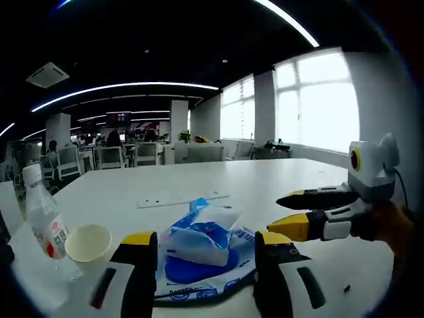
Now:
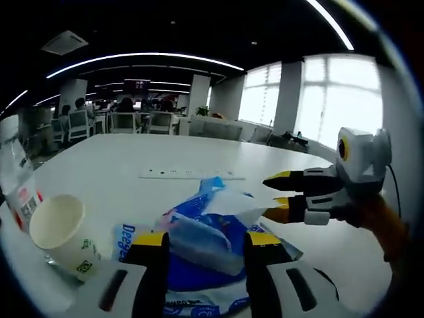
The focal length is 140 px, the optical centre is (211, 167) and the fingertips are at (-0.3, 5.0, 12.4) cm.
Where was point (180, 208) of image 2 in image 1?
[177, 224]
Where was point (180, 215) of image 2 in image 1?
[176, 228]
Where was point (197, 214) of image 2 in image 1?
[188, 225]
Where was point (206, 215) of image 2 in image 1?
[193, 224]
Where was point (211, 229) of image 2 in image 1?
[198, 233]
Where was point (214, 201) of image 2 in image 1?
[200, 215]
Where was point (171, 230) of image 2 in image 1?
[171, 240]
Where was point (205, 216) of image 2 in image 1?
[193, 225]
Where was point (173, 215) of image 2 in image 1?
[172, 228]
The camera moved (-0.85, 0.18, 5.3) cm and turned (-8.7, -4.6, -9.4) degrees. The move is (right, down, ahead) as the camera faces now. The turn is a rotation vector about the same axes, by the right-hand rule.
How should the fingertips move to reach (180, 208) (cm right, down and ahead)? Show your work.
In image 1: (177, 224)
Lens distortion: too large to triangulate
Depth by eye ≈ 14.4 cm
Right of the camera ≈ -3.3 cm
Down from the camera ≈ 4.4 cm
Offset = (right, down, depth) - fingertips = (-3.3, 4.4, 14.4) - (-0.3, 5.0, 12.4) = (-3.0, -0.6, 2.0) cm
Between the fingers? no
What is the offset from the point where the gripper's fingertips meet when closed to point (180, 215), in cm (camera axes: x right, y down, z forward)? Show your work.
In image 1: (176, 228)
Lens distortion: too large to triangulate
Depth by eye ≈ 13.4 cm
Right of the camera ≈ -3.1 cm
Down from the camera ≈ 4.9 cm
Offset = (right, down, depth) - fingertips = (-3.1, 4.9, 13.4) - (-0.3, 5.0, 12.4) = (-2.8, -0.1, 1.0) cm
Between the fingers? maybe
